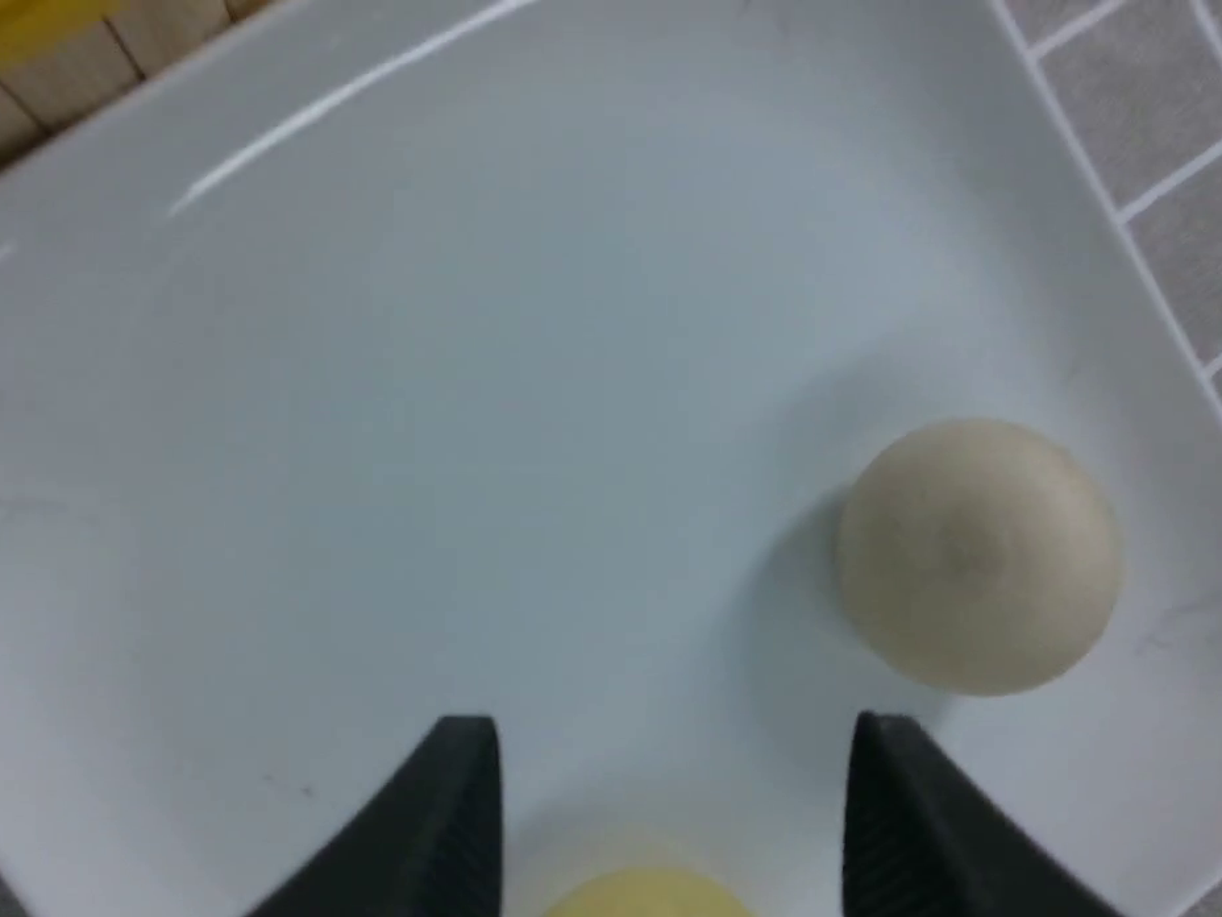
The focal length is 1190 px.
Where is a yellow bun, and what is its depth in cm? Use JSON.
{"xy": [640, 907], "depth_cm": 21.2}
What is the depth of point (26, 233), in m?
0.20
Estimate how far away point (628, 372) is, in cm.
23.6
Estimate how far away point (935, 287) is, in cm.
25.1
